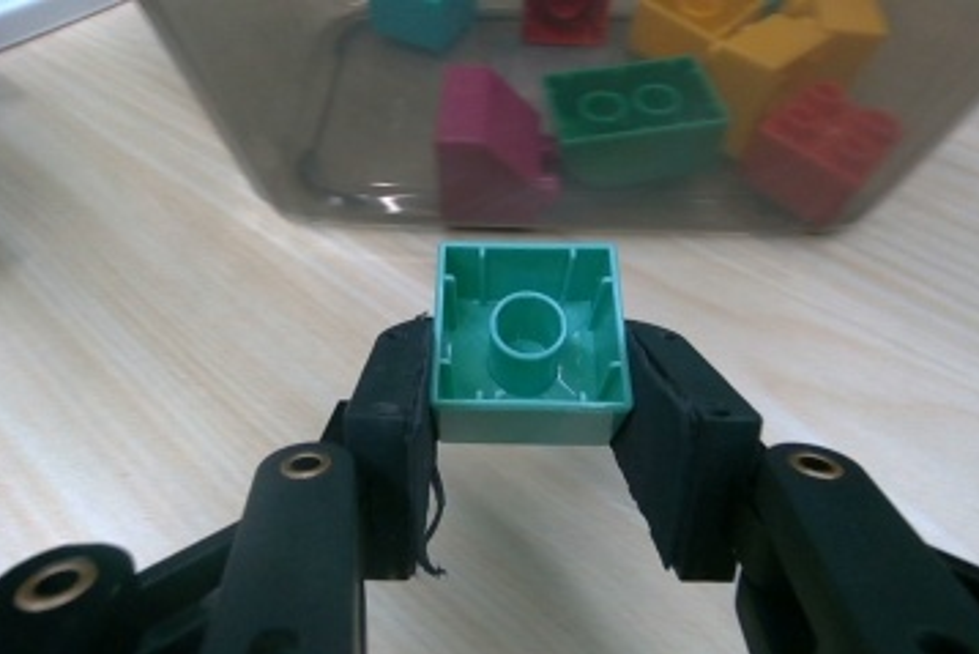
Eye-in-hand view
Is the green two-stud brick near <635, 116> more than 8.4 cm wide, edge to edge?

no

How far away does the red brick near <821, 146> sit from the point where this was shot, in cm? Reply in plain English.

Somewhere near 14.9 cm.

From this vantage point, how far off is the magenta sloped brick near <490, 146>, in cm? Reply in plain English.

15.2 cm from the camera.

